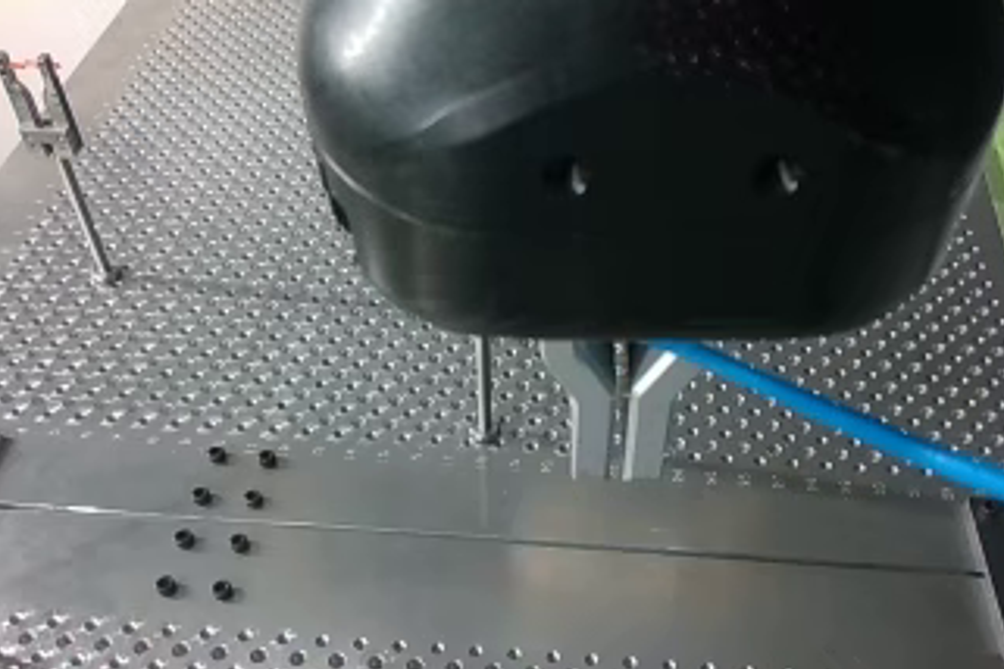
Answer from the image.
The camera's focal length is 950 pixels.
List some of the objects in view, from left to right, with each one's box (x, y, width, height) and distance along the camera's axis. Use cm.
1. metal post: [56, 156, 66, 128]; 67.8 cm
2. metal post: [472, 334, 25, 110]; 58.7 cm

